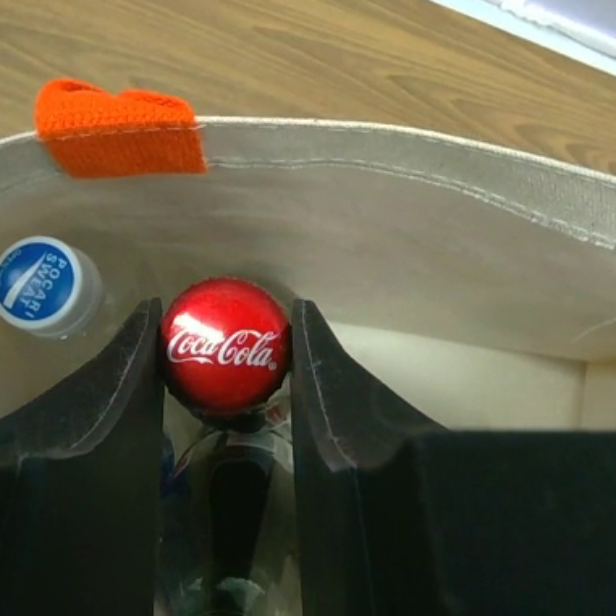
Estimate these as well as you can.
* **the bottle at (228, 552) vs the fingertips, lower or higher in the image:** lower
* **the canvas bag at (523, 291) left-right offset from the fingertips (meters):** 0.11 to the right
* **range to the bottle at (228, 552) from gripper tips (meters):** 0.07
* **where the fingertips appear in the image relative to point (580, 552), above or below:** above
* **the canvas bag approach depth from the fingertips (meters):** 0.06
